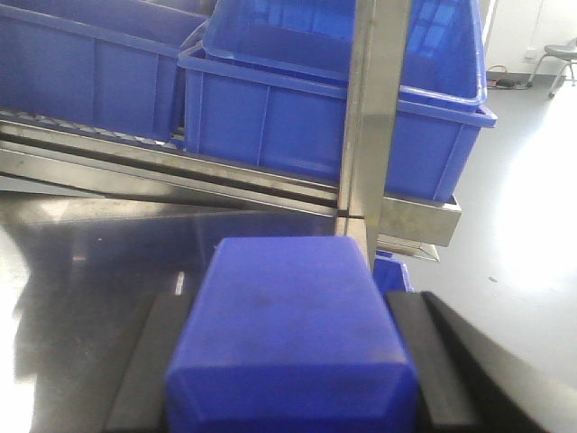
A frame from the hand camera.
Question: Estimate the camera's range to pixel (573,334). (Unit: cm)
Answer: 146.4

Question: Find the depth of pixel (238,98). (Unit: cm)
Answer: 67.5

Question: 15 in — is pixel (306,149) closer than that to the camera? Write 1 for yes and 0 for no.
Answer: 0

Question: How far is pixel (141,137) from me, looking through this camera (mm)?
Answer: 768

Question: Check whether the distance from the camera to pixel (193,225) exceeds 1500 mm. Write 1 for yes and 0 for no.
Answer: 0

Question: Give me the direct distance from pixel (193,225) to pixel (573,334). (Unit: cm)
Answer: 141.4

